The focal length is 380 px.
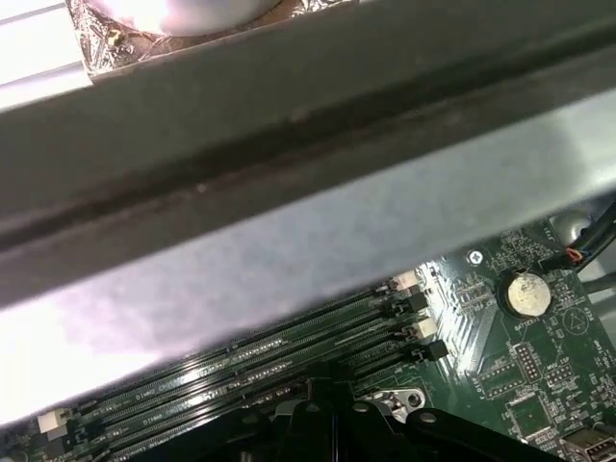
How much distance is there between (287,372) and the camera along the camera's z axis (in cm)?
16.5

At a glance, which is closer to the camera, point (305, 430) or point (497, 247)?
point (305, 430)

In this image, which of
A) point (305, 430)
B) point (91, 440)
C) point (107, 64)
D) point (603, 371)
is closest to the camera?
point (305, 430)

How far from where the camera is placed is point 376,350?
0.551 feet

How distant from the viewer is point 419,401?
0.17 m

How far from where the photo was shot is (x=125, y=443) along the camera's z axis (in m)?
0.16

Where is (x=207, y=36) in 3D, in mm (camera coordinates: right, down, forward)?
(-57, -113, 214)

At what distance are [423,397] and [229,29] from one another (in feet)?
0.71

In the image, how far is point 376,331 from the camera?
169 mm

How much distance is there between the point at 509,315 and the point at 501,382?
0.100 feet

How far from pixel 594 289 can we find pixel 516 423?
3.26 inches

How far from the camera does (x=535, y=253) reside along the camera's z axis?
0.18 metres

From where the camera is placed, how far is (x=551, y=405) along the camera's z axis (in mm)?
168

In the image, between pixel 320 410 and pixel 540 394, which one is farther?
pixel 540 394

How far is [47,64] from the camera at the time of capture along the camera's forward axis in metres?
0.21

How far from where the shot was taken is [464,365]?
170 mm

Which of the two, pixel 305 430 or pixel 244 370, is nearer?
pixel 305 430

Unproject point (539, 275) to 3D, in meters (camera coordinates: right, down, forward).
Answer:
(0.107, 0.018, 0.174)

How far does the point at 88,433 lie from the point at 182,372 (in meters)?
0.04

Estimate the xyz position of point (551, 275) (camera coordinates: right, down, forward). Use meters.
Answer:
(0.117, 0.019, 0.180)

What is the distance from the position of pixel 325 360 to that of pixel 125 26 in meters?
0.21

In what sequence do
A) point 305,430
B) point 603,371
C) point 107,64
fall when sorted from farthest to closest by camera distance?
point 107,64, point 603,371, point 305,430

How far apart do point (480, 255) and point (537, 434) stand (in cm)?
8.2
